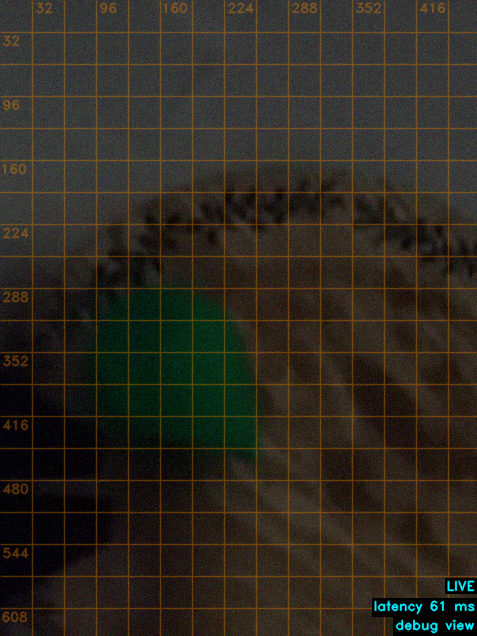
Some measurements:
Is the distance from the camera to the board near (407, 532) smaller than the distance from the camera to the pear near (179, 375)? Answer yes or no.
no
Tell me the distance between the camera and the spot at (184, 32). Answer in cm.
48.9 centimeters
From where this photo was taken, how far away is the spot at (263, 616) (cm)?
42.6 centimeters
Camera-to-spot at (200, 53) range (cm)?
48.8 centimeters
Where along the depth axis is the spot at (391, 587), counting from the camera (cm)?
44.2 centimeters
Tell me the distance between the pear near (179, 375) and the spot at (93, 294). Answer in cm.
7.2 centimeters
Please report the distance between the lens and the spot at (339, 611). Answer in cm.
43.4 centimeters
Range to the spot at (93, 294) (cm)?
43.8 centimeters
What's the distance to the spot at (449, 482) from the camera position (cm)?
46.0 centimeters
